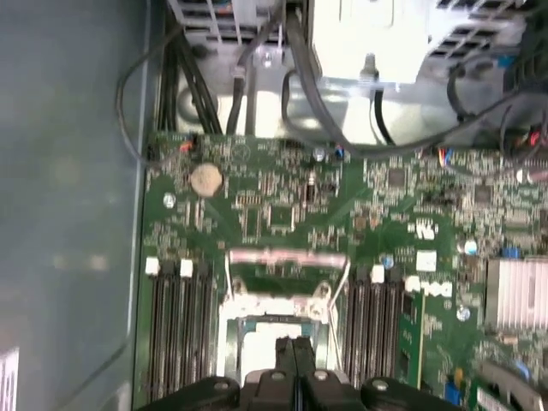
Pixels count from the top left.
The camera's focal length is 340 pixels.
Question: how about the surface at column 436, row 210, is it farther than 0.3 metres from the camera
Answer: no

Question: Let me know the depth of the surface at column 249, row 280. Round it.
Answer: The camera is 0.22 metres from the surface at column 249, row 280.

Question: Depth of the surface at column 160, row 204 from the viewer? Round it.
Answer: Roughly 0.22 metres from the viewpoint.

Question: Camera-to-surface at column 223, row 288 range? Round it.
Answer: It's 0.22 metres away.

Question: Work out how far the surface at column 487, row 121 is from the camera's viewpoint. Round it.
Answer: The camera is 0.22 metres from the surface at column 487, row 121.

Question: what depth is the surface at column 471, row 398 at
Round it.
Answer: It's about 0.20 metres away.

